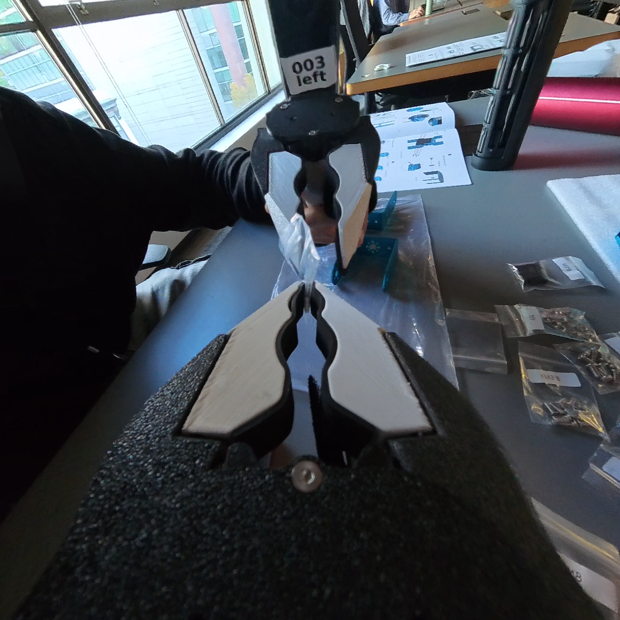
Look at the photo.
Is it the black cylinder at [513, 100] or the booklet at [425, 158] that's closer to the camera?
the black cylinder
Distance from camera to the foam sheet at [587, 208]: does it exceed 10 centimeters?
yes
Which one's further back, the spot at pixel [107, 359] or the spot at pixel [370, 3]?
the spot at pixel [370, 3]
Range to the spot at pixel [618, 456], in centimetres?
15.0 centimeters
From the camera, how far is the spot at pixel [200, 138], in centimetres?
238.1 centimeters
